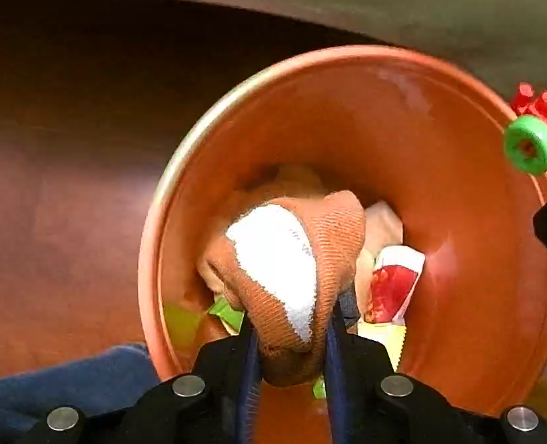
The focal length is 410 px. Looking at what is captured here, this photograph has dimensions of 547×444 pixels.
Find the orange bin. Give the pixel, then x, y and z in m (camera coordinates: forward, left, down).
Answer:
(399, 86), at (0.205, -0.067, -0.073)

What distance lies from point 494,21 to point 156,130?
13.11 inches

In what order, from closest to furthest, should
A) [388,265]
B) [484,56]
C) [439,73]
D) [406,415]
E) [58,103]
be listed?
[406,415], [439,73], [484,56], [388,265], [58,103]

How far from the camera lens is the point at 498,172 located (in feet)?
0.745

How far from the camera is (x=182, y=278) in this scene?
22.1cm

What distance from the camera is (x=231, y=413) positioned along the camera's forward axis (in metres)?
0.075

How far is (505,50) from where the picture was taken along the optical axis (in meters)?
0.198

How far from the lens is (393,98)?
0.219 metres

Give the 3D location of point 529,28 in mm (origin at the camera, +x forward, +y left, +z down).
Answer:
(170, -136, -103)

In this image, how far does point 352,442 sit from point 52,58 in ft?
1.561

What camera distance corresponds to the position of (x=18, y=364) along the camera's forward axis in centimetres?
37.9

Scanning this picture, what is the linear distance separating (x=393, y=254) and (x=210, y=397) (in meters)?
0.271

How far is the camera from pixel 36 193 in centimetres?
39.0

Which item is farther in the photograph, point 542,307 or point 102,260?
point 102,260

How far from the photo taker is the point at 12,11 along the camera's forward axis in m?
0.380

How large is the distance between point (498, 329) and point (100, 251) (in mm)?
367

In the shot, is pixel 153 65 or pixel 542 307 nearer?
pixel 542 307

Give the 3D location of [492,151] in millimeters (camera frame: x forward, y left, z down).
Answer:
(219, -132, -42)
